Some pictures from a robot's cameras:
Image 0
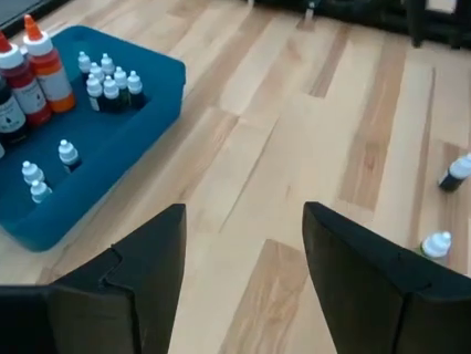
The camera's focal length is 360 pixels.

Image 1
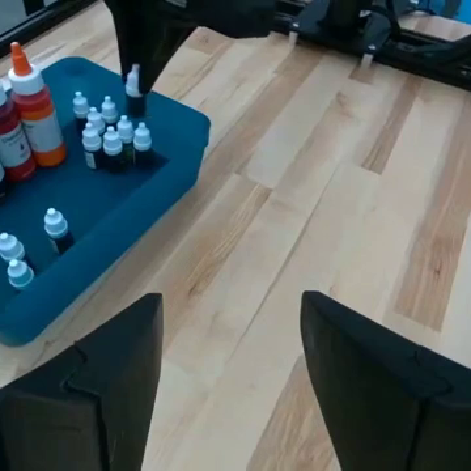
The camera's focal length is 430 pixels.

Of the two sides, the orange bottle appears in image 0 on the left.
